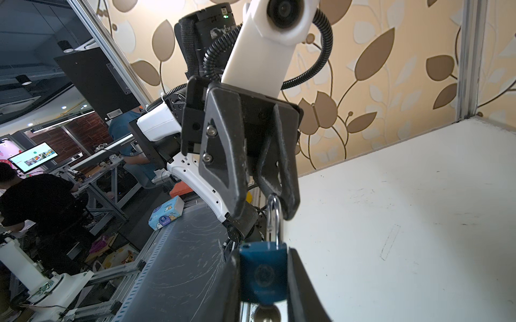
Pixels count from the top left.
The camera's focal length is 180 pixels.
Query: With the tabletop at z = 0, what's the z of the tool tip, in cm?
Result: 34.5
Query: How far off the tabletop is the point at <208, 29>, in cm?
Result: 46.8
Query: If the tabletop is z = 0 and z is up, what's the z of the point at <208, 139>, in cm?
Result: 39.4
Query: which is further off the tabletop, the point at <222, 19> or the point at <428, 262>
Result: point at <222, 19>
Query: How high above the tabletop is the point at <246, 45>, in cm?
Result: 43.6
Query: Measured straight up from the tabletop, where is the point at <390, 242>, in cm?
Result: 0.0
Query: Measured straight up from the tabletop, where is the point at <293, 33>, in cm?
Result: 42.9
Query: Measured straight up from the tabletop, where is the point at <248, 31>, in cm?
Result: 44.2
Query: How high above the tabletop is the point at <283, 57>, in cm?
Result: 41.9
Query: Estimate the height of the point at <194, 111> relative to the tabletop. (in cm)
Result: 41.4
